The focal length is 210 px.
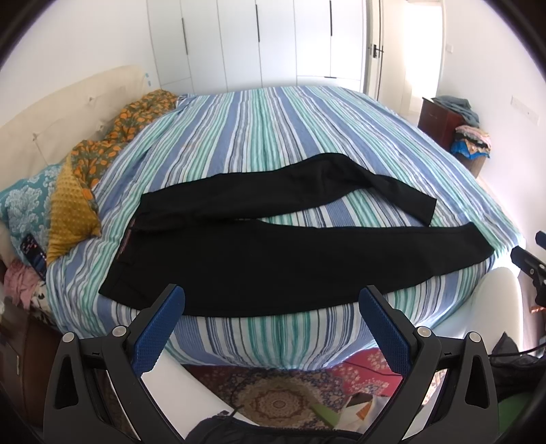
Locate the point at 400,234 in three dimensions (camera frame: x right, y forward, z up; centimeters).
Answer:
(28.3, 39.8, -1.8)

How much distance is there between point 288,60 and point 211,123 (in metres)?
1.593

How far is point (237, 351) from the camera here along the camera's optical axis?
30.9cm

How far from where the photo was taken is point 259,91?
4.541 ft

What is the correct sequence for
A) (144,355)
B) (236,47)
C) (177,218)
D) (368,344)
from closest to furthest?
(144,355) < (368,344) < (177,218) < (236,47)

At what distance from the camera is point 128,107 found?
880 mm

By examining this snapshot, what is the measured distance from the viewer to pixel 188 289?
0.339m

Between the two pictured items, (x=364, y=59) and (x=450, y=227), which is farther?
(x=364, y=59)

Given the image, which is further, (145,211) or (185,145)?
(185,145)

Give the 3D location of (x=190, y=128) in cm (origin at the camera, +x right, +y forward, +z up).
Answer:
(-39.4, 90.4, 47.6)

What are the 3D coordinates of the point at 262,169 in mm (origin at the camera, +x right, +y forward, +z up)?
(-23, 615, 169)

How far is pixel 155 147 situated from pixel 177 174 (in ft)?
0.963

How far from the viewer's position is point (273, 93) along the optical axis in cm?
130.2

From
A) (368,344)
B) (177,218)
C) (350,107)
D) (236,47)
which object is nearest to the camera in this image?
(368,344)

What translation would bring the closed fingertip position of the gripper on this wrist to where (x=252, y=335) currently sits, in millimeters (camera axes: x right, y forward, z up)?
(-29, 169, -137)

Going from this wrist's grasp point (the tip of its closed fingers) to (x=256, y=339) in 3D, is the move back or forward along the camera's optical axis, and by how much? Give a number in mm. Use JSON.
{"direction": "forward", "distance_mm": 169}

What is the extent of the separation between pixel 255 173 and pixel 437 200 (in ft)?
1.828

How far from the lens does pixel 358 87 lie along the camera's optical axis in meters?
1.989

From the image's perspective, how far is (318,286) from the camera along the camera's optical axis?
33.1cm

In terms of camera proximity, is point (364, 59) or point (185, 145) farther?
point (364, 59)

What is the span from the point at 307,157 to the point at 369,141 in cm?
30.4

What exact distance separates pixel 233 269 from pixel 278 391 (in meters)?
0.532

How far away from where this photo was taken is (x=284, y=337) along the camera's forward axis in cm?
29.6

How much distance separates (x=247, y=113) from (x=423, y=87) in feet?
9.660

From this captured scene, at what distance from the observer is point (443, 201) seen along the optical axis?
1.559 ft

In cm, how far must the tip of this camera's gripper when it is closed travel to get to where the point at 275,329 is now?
20.9

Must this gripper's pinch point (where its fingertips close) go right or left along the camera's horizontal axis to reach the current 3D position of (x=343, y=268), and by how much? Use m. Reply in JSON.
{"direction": "right", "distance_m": 0.128}
